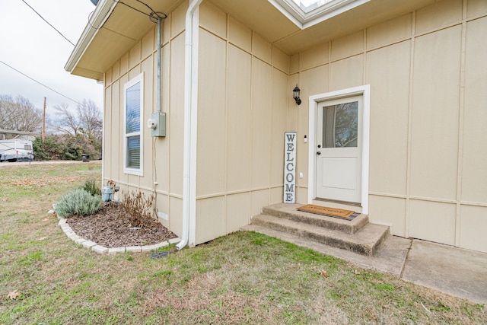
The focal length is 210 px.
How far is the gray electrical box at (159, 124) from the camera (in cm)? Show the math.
Edge pixels: (159, 111), (159, 137)
Physical size ≈ 40.8 cm
Size in pixels = 137 − 111 = 26 px
Distance from the camera = focal length × physical size / size in pixels = 210 × 40.8 / 26 = 329.5 cm
